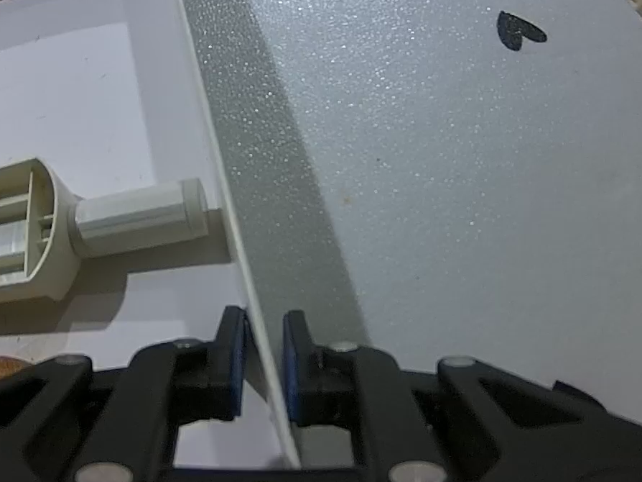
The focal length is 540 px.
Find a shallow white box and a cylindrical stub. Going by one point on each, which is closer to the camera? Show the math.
Shallow white box: at (31, 29), depth ≈ 24.6 cm
Cylindrical stub: at (164, 214), depth ≈ 16.7 cm
Compare the depths: 16.7 < 24.6
Closer to the camera: cylindrical stub
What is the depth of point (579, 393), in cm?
15.0
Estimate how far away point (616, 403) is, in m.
0.15
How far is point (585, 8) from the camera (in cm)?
23.6
